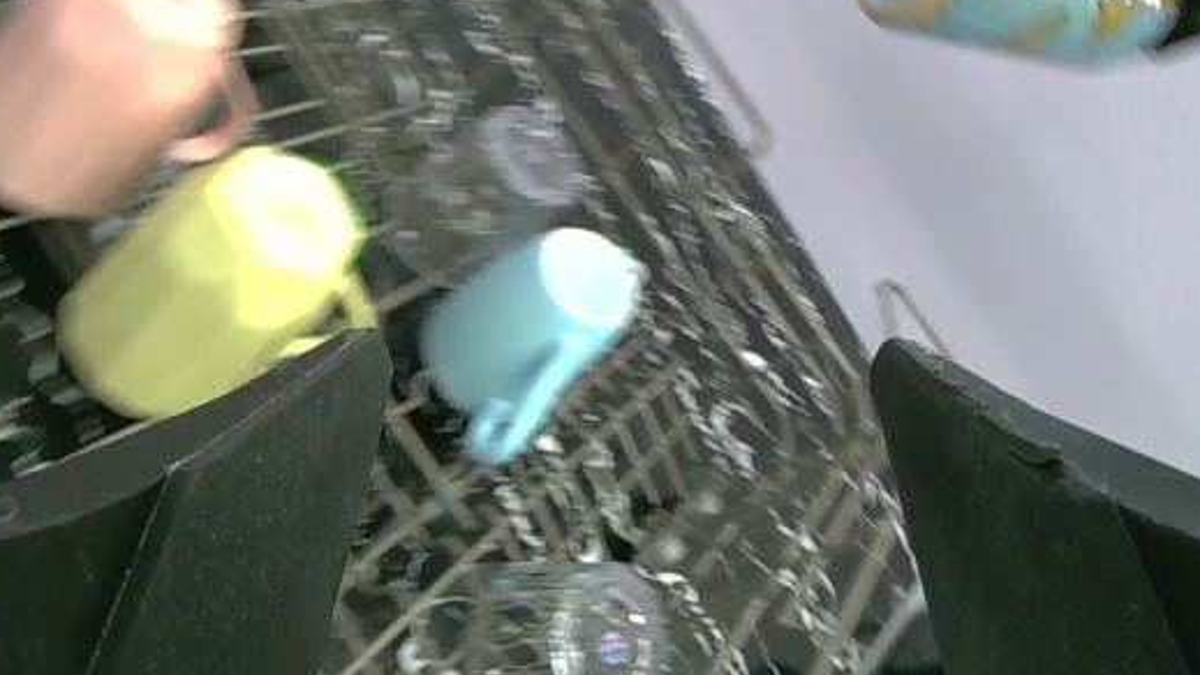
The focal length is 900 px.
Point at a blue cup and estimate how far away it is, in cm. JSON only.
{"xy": [549, 306], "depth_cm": 45.0}
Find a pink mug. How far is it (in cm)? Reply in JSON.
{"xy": [91, 86], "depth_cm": 35.9}
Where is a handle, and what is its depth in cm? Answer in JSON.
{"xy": [502, 428], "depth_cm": 47.2}
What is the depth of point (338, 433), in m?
0.124
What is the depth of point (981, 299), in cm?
88.0
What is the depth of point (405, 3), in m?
0.701
